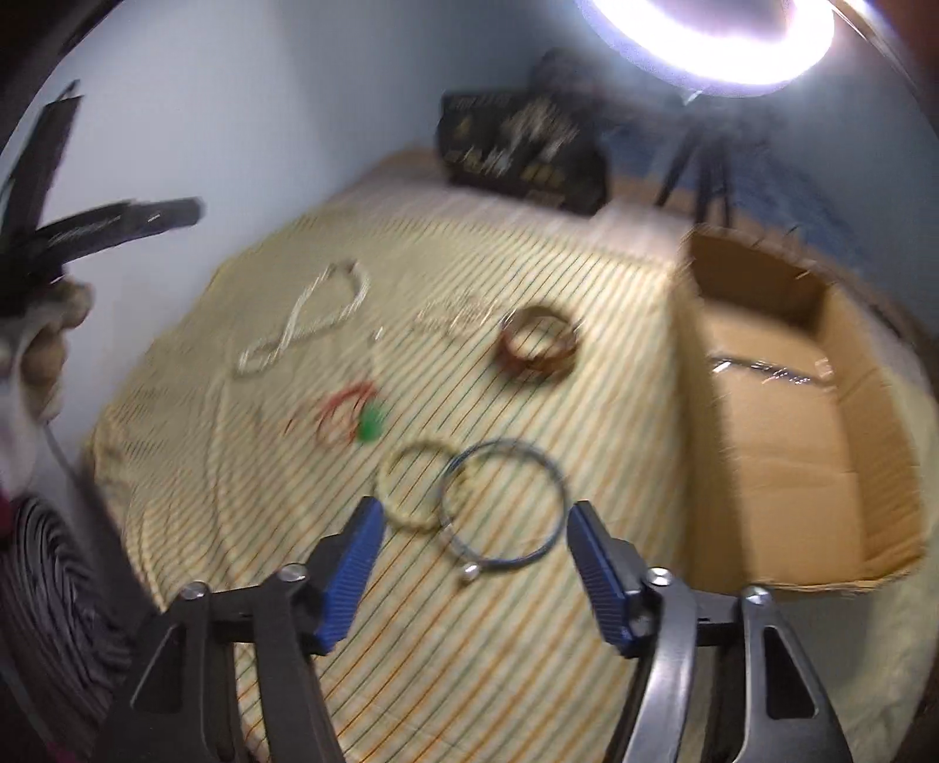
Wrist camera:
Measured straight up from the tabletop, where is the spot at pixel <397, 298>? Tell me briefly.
The spot at pixel <397, 298> is 0.000 m above the tabletop.
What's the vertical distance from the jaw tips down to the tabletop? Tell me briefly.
The tool tip's height over the tabletop is 0.059 m.
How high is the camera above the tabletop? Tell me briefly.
The camera is 0.185 m above the tabletop.
